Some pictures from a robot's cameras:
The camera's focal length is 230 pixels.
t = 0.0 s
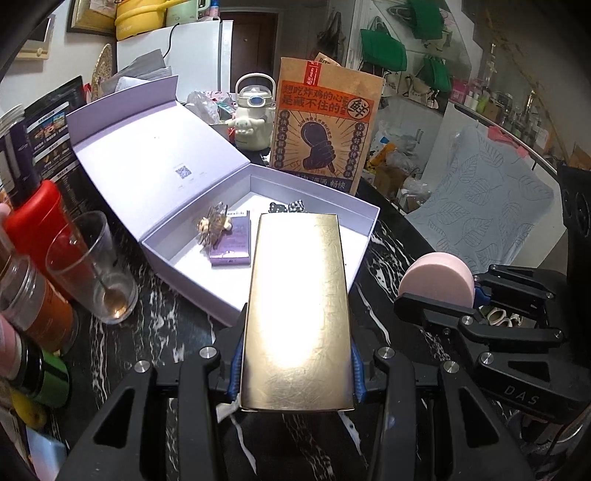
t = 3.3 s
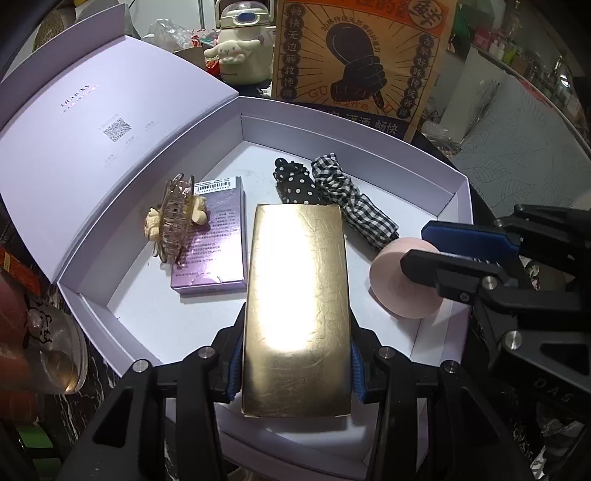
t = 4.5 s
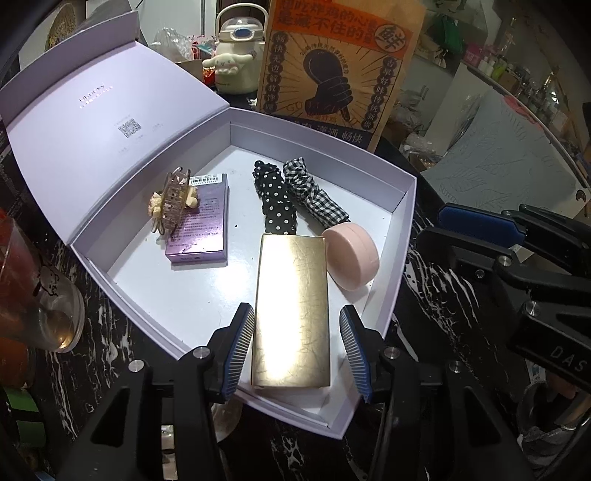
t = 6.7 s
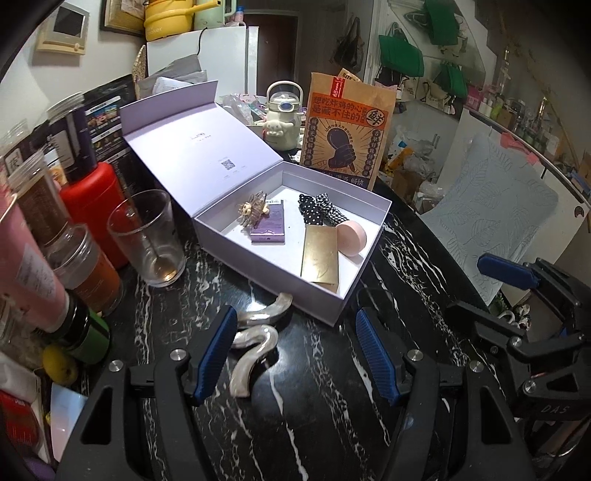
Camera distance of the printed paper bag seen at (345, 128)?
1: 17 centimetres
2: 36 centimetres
2: 36 centimetres

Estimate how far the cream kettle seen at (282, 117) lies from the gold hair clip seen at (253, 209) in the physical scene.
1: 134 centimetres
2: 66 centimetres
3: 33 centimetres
3: 33 centimetres

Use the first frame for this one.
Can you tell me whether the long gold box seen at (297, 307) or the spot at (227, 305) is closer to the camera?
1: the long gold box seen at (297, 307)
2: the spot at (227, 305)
1: the long gold box seen at (297, 307)

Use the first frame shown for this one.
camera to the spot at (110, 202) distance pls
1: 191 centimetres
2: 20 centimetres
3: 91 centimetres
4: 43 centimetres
2: 20 centimetres

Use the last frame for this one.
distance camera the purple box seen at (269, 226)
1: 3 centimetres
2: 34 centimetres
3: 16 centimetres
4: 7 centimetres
2: 34 centimetres

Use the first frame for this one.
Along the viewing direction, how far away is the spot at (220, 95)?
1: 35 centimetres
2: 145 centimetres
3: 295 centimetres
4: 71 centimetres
4: 71 centimetres

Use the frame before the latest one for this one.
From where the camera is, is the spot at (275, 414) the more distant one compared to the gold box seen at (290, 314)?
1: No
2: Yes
1: No

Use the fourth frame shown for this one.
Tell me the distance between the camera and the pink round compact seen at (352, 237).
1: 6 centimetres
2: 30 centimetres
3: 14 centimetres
2: 30 centimetres

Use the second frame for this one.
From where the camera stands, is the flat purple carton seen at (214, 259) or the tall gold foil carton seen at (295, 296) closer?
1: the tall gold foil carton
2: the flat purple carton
1: the tall gold foil carton

